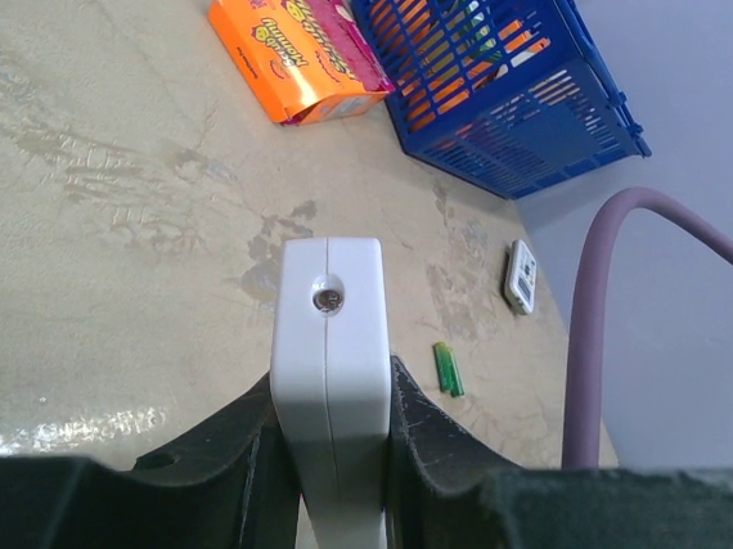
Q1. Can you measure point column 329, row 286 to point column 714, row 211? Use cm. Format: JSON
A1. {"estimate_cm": 78.9}

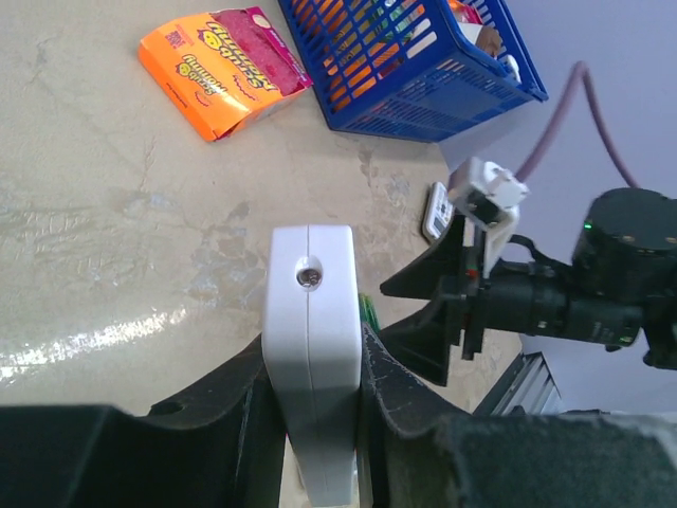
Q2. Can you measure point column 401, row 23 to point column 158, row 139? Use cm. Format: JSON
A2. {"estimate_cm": 29.5}

